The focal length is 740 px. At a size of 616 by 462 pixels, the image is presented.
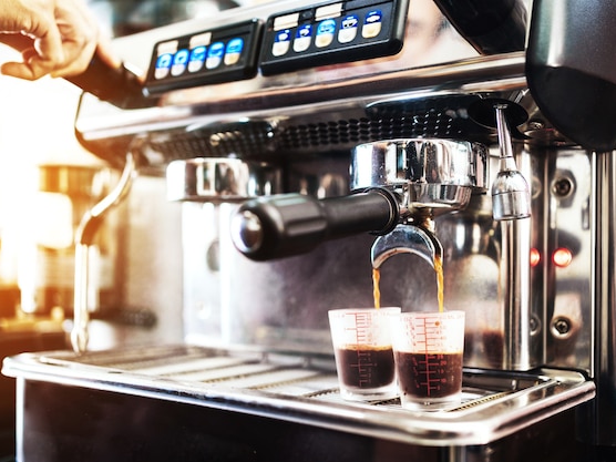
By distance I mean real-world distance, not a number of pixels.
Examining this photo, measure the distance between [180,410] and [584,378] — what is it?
0.41 metres

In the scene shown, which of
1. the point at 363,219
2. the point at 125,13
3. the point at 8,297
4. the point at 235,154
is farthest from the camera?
the point at 8,297

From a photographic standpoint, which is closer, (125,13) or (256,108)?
(256,108)

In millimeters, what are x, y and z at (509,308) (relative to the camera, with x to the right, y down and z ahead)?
(210, 81, 775)

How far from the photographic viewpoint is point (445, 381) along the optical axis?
0.64m

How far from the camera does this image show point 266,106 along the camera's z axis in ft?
2.62

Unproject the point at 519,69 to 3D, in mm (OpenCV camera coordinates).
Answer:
(179, -137, 629)

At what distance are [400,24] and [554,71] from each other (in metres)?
0.16

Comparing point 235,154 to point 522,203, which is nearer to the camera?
point 522,203

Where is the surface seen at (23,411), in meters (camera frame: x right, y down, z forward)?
(-0.32, 0.20, 0.82)

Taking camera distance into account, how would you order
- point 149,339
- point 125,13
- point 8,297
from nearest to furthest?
point 125,13 < point 149,339 < point 8,297

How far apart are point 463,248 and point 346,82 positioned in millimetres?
225

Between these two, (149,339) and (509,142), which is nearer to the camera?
(509,142)

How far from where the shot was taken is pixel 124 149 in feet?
3.28

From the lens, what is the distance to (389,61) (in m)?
0.71

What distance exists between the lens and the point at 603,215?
75 cm

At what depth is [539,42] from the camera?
612 millimetres

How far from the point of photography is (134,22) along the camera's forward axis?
112 cm

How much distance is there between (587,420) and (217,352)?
50 cm

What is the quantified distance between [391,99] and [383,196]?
157 millimetres

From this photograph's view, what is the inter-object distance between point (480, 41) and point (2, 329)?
1162mm

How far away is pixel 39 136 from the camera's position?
6.18 ft

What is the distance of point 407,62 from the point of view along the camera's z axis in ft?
2.29
